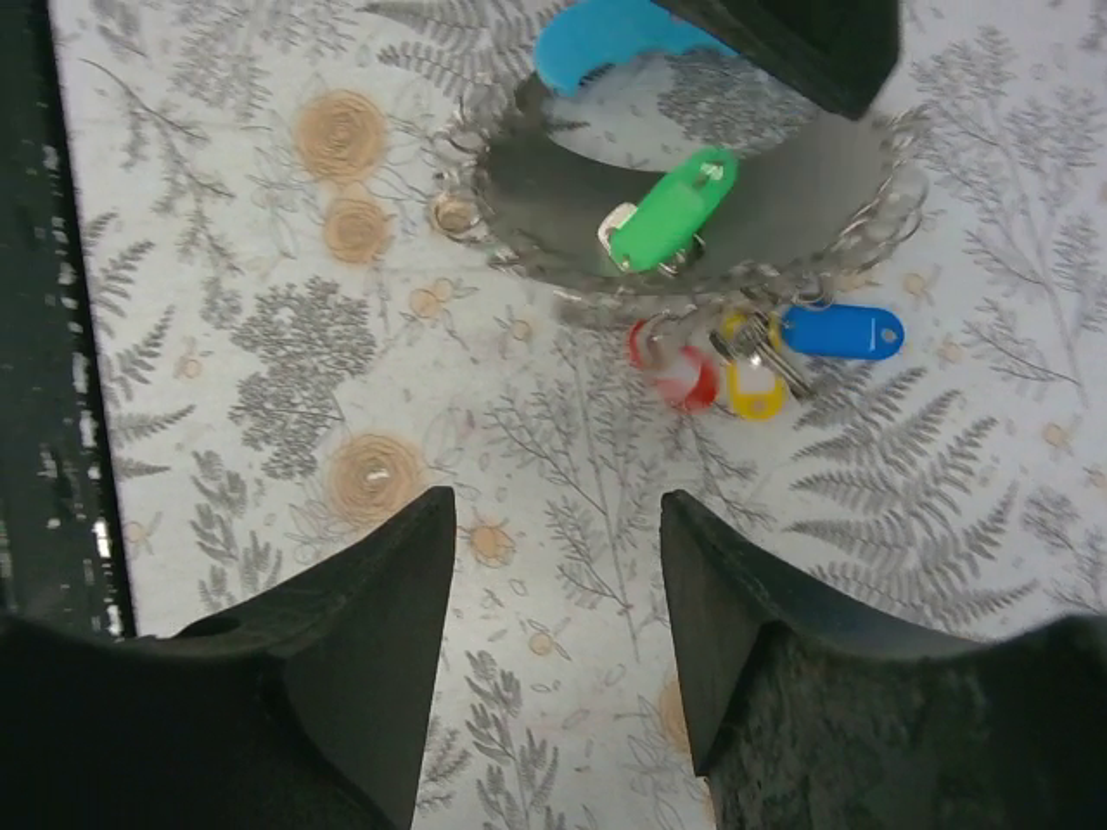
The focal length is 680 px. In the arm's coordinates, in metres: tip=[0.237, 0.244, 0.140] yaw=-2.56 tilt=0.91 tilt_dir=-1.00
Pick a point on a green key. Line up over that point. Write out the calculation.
Green key: at (685, 197)
Spot straight below the gripper: (557, 479)
Gap right in the picture ≈ 0.046 m
Gap up in the picture ≈ 0.103 m
Picture right, in the arm's axes = (cos(yaw), sin(yaw)) = (cos(-2.56), sin(-2.56)) = (-0.836, -0.549)
Picture up, in the arm's axes = (-sin(yaw), cos(yaw)) = (0.549, -0.836)
Move = gap right × picture right + gap up × picture up = 0.046 × (-0.836, -0.549) + 0.103 × (0.549, -0.836) = (0.018, -0.111) m
Target = tip + move = (0.237, 0.244) + (0.018, -0.111) = (0.255, 0.133) m
Length of the move = √(0.018² + (-0.111)²) = 0.112 m
Lined up already (within 0.02 m)? 0.112 ≥ 0.02, so no
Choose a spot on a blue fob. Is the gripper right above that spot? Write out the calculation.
Blue fob: at (851, 332)
Spot straight below the gripper: (557, 479)
Gap right in the picture ≈ 0.121 m
Gap up in the picture ≈ 0.060 m
Picture right, in the arm's axes = (cos(yaw), sin(yaw)) = (cos(-2.56), sin(-2.56)) = (-0.836, -0.549)
Picture up, in the arm's axes = (-sin(yaw), cos(yaw)) = (0.549, -0.836)
Move = gap right × picture right + gap up × picture up = 0.121 × (-0.836, -0.549) + 0.060 × (0.549, -0.836) = (-0.068, -0.117) m
Target = tip + move = (0.237, 0.244) + (-0.068, -0.117) = (0.169, 0.127) m
Length of the move = √((-0.068)² + (-0.117)²) = 0.135 m
Lined up (within 0.02 m)? 0.135 ≥ 0.02, so no
